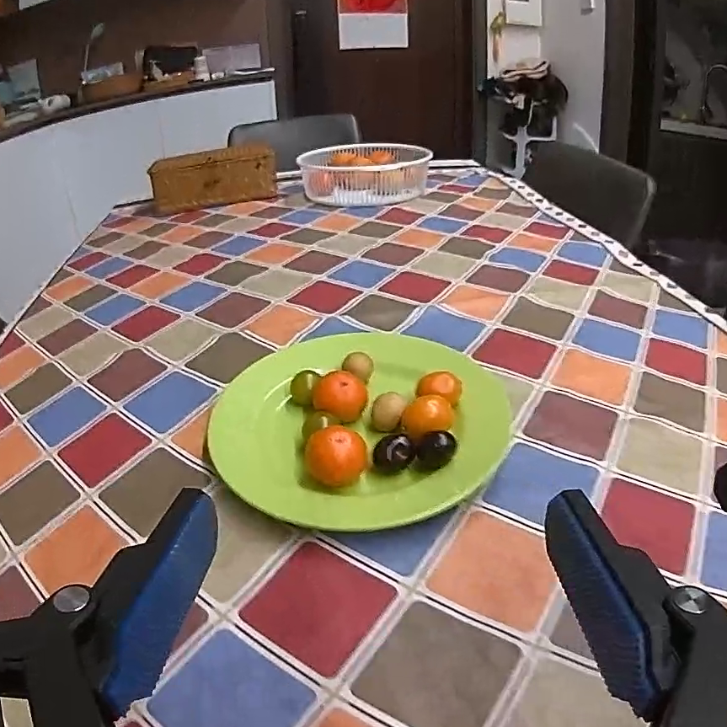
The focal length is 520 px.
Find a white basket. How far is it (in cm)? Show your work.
Location: (346, 184)
Edge pixels: (301, 177), (427, 172)
Apparent span = sqrt((427 - 301)^2 + (177 - 172)^2) = 126 px
Physical span ≈ 23.6 cm
Distance from the camera = focal length * physical span / apparent span = 520 * 23.6 / 126 = 97.4 cm
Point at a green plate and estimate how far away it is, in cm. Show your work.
Location: (253, 424)
Edge pixels: (207, 432), (510, 432)
Apparent span = 510 - 207 = 303 px
Physical span ≈ 21.9 cm
Distance from the camera = focal length * physical span / apparent span = 520 * 21.9 / 303 = 37.6 cm
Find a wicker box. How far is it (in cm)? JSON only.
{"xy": [220, 176], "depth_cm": 94.8}
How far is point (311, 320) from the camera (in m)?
0.542
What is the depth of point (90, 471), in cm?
35.5
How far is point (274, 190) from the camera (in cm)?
99.3
